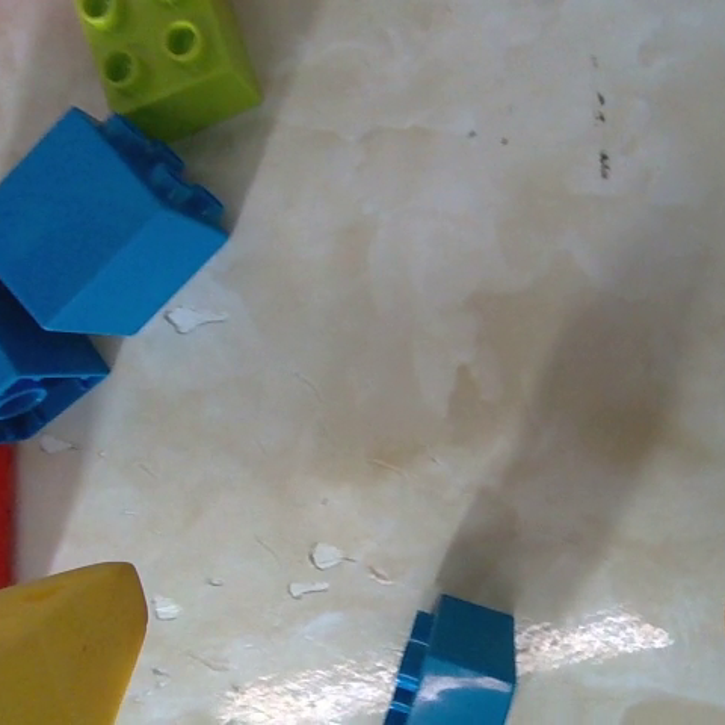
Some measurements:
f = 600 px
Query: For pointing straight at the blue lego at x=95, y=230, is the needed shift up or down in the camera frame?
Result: up
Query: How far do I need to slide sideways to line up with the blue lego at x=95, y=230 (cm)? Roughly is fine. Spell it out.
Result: left: seven centimetres
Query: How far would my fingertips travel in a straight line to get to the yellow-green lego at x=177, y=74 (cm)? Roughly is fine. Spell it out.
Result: thirteen centimetres
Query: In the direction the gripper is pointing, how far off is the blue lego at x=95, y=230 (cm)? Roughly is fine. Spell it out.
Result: six centimetres
